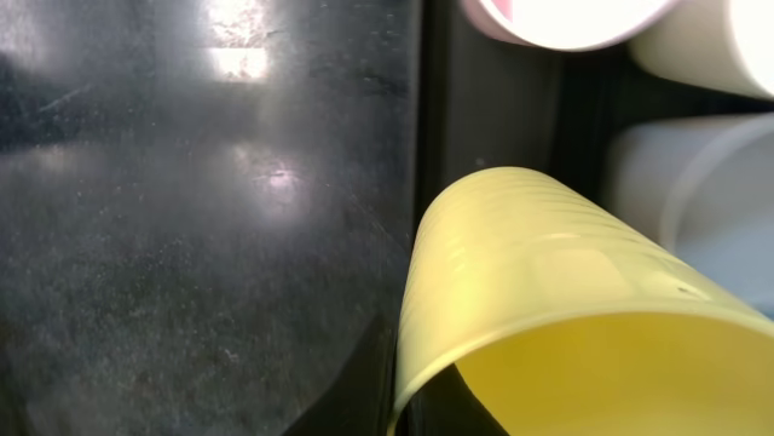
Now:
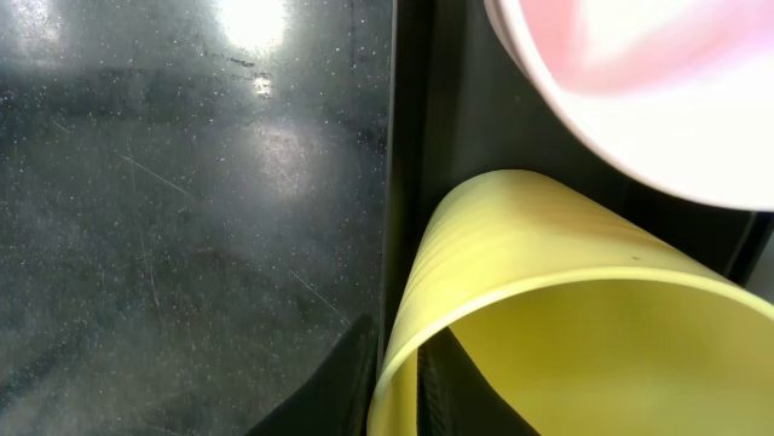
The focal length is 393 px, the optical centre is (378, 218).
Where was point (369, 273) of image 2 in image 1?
[396, 182]
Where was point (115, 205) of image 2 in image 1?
[223, 140]
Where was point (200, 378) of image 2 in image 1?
[269, 280]
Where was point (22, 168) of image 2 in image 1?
[161, 117]
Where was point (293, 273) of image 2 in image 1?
[344, 185]
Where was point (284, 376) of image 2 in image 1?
[333, 272]
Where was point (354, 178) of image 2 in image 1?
[388, 113]
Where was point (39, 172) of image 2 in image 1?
[173, 119]
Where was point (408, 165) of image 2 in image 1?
[422, 100]
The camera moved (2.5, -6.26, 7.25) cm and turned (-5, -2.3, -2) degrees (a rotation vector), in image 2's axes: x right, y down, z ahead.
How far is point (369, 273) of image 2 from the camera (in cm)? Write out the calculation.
In image 1: (396, 182)
Lens distortion: small
Without the rotation = (396, 182) rotated by (5, 2.3, 2) degrees = (414, 148)
Parallax in y = 148 - 273 = -125 px
Pixels from centre = 148 - 218 = -70 px
Depth = (focal length · move down - pixels from centre · move ahead) / parallax = (393 · (-6.26) - (-70) · 7.25) / (-125) = (-2460.18 - (-507.5)) / (-125) = -1952.68 / (-125) = 15.6 cm
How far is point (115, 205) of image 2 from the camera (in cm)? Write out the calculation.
In image 1: (223, 140)
Lens distortion: small
Without the rotation = (223, 140) rotated by (5, 2.3, 2) degrees = (241, 100)
Parallax in x = 241 - 115 = 126 px
Pixels from centre = 241 - 378 = -137 px
Depth = (focal length · move right - pixels from centre · move ahead) / parallax = (393 · 2.5 - (-137) · 7.25) / 126 = (982.5 - (-993.25)) / 126 = 1975.75 / 126 = 15.7 cm
